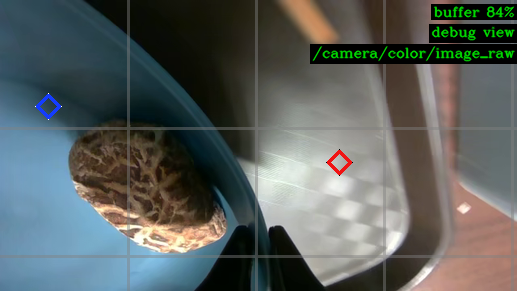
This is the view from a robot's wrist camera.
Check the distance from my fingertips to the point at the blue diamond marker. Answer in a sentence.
It's 91 millimeters.
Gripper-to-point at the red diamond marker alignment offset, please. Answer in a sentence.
It needs 37 millimeters to the right and 13 millimeters up.
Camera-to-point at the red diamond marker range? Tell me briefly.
Roughly 119 millimeters.
